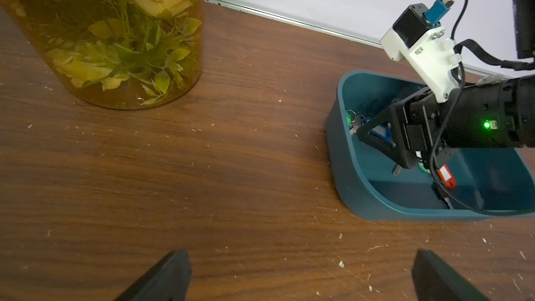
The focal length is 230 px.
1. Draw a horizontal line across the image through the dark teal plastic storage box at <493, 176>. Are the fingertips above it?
No.
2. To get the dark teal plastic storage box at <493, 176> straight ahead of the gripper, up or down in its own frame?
For pointing at the dark teal plastic storage box at <493, 176>, the required vertical shift in the gripper's own frame is down.
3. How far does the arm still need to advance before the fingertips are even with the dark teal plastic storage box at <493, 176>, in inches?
Approx. 7.5 inches.
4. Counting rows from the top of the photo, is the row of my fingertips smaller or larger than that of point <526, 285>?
The row number is smaller for the fingertips.
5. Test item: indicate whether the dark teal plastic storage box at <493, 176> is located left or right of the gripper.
Right for the dark teal plastic storage box at <493, 176>.
